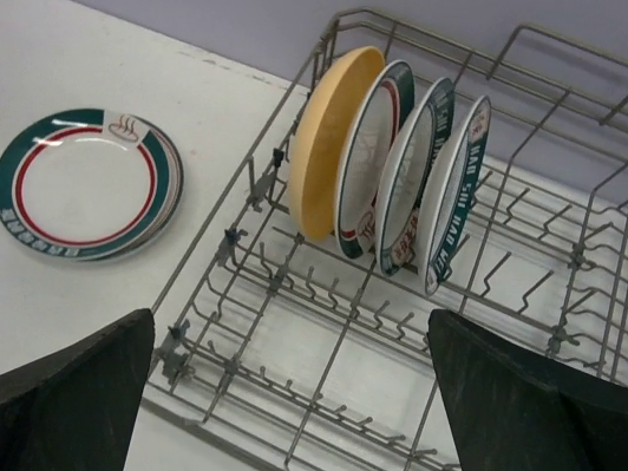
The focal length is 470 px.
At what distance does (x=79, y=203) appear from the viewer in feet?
1.780

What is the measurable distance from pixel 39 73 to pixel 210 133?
0.253 meters

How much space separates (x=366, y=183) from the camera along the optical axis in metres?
0.445

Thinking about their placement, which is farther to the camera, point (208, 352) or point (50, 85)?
point (50, 85)

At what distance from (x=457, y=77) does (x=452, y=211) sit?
0.639ft

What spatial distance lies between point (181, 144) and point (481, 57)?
0.369 meters

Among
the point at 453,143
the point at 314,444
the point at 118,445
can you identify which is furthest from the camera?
the point at 314,444

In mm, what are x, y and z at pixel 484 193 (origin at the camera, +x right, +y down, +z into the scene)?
(218, -54, 605)

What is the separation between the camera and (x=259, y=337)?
512mm

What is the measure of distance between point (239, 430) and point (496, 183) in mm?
437

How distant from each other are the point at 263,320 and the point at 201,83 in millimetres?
341

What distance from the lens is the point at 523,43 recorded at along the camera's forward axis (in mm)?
470

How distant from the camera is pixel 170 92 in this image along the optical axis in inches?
24.67

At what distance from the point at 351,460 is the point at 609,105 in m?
0.453

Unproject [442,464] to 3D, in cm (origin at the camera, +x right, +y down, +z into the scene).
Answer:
(13.3, 23.8, 47.8)

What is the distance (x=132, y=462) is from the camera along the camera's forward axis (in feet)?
1.488

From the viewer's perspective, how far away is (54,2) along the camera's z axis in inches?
26.29

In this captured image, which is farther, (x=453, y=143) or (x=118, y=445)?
(x=453, y=143)

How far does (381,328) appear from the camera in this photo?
52.4cm

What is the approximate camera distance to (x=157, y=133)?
568 millimetres

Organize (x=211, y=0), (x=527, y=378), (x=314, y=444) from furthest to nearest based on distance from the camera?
(x=211, y=0)
(x=314, y=444)
(x=527, y=378)

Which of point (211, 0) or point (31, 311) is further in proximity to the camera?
point (211, 0)

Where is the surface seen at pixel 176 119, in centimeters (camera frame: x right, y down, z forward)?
(-18.2, -15.3, 61.1)
